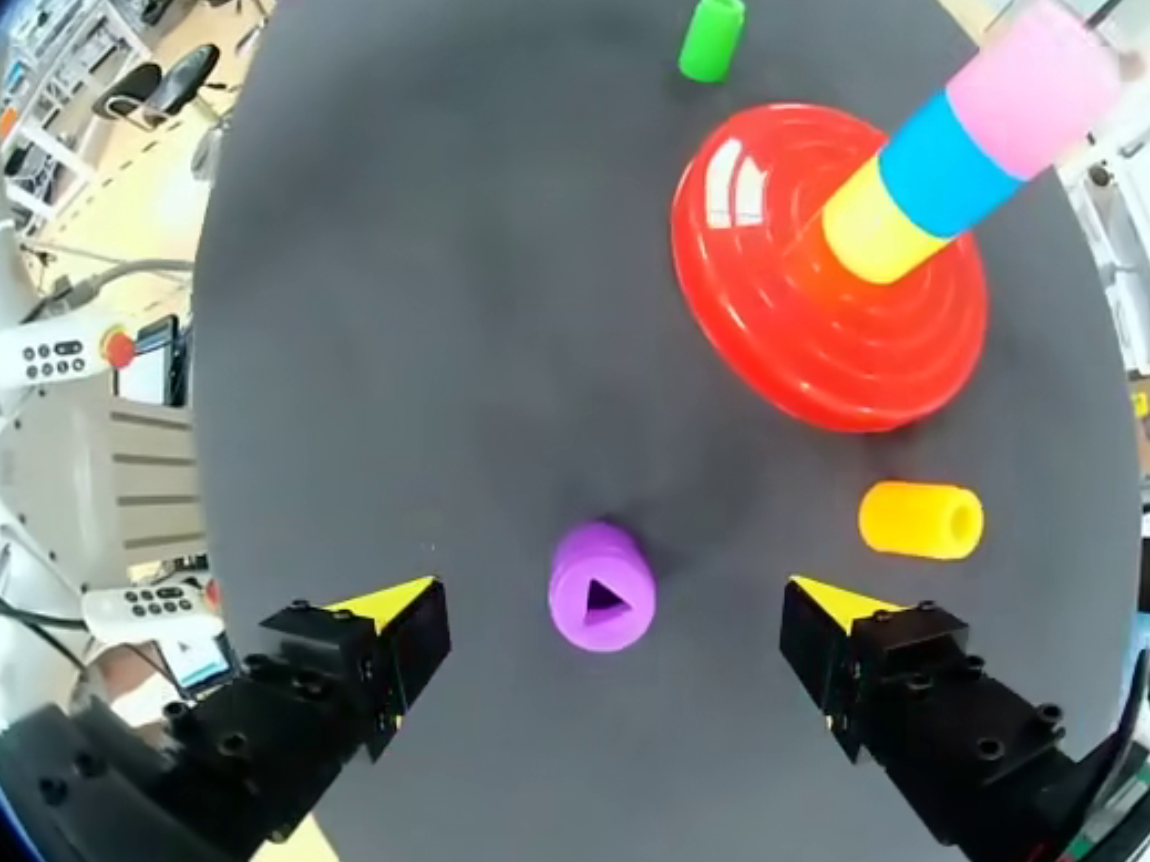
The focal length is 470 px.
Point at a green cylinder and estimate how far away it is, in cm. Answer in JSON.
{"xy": [705, 38], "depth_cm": 17.9}
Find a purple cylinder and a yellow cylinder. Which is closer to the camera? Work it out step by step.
Purple cylinder: at (601, 579), depth: about 12.5 cm
Yellow cylinder: at (907, 519), depth: about 15.8 cm
Depths: 12.5 < 15.8
Answer: purple cylinder
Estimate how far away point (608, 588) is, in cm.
12.6
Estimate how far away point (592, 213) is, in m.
0.193
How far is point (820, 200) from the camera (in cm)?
17.9
